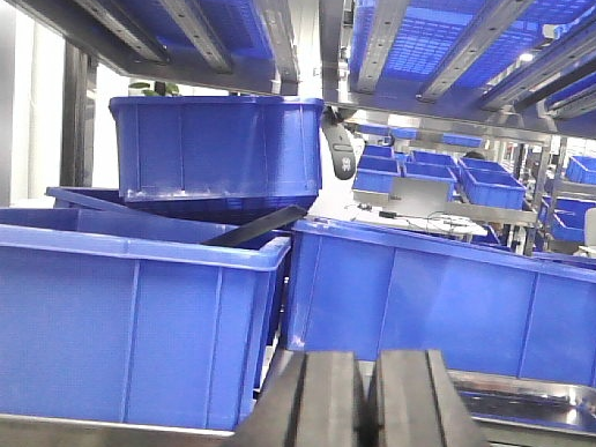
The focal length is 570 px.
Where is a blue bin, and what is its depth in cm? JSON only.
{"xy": [245, 153], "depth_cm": 97.3}
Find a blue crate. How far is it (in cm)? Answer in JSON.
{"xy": [491, 306], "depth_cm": 76.1}
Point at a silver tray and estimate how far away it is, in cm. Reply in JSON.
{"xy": [527, 412], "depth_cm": 68.4}
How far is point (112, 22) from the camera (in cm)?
99.8
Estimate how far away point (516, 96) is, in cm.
114.7
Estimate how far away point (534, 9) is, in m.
0.801
